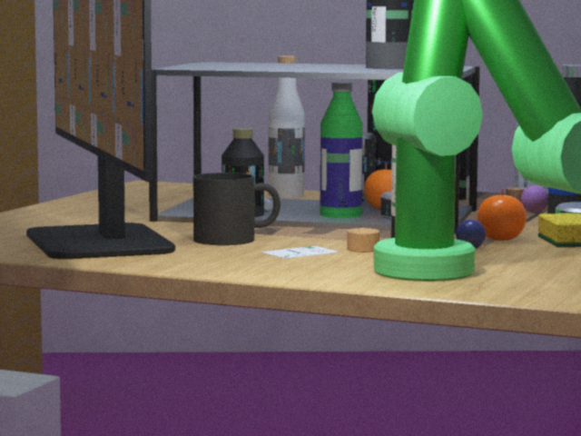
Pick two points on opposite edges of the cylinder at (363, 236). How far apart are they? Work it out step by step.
Actual size ≈ 3.2 cm
Edges: (363, 228), (363, 252)
Size in pixels = 252 − 228 = 24 px
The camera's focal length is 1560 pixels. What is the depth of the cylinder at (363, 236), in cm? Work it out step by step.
Depth = focal length × actual size / size in pixels = 1560 × 3.2 / 24 = 208.0 cm
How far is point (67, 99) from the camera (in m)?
2.264
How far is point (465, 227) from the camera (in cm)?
206.0
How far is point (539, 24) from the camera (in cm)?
510.2
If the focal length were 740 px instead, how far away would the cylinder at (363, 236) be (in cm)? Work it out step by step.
Depth = focal length × actual size / size in pixels = 740 × 3.2 / 24 = 98.7 cm
